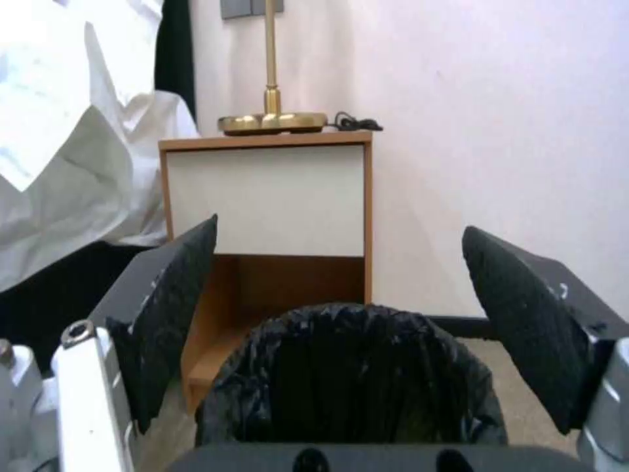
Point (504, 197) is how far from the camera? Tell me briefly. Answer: The range from the camera to point (504, 197) is 794 mm.
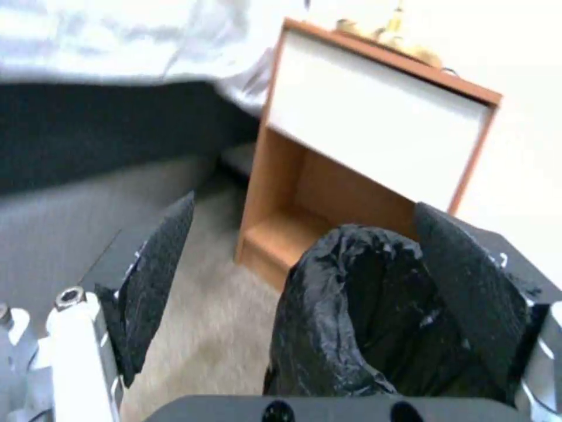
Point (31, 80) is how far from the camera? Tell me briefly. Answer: The range from the camera to point (31, 80) is 290 mm.
